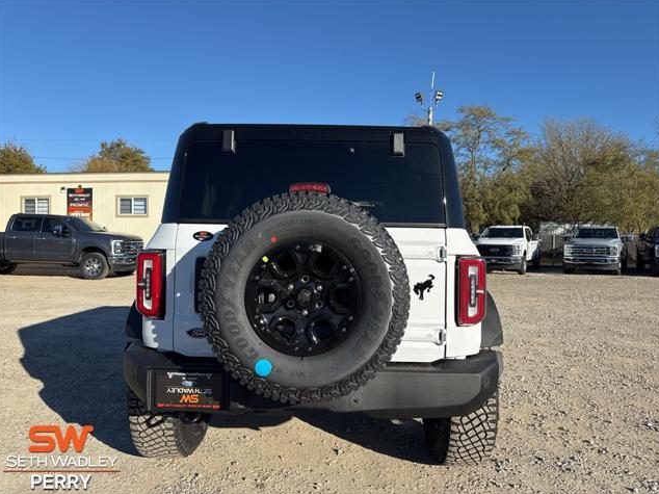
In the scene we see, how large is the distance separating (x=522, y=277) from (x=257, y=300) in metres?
15.9

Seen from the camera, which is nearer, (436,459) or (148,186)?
(436,459)

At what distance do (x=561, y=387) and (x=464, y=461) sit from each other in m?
2.20

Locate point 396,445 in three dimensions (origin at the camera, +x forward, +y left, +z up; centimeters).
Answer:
(349, -49, -144)

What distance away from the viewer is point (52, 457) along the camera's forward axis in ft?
10.7

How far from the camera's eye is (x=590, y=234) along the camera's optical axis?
18.0 meters

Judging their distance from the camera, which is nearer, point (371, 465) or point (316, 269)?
point (316, 269)

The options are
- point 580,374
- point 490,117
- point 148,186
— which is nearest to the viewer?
point 580,374

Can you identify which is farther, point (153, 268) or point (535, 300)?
point (535, 300)

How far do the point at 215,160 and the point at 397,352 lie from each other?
1.56 meters

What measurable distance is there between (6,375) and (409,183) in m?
4.63

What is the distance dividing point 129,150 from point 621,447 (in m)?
68.2

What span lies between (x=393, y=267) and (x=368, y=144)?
918mm

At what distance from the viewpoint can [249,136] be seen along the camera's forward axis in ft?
9.58

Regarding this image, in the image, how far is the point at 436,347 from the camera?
264 centimetres

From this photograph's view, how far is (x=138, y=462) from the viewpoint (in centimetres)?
316

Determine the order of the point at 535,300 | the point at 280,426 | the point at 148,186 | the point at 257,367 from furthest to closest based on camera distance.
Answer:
the point at 148,186 → the point at 535,300 → the point at 280,426 → the point at 257,367

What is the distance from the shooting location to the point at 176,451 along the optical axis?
315cm

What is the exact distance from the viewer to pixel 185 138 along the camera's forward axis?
2.94 metres

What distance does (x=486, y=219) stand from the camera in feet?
102

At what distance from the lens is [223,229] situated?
2.61m

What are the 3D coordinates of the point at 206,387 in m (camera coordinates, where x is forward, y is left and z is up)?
(2.52, 0.65, -0.74)

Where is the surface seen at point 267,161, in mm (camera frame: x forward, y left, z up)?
(2915, 374, 517)
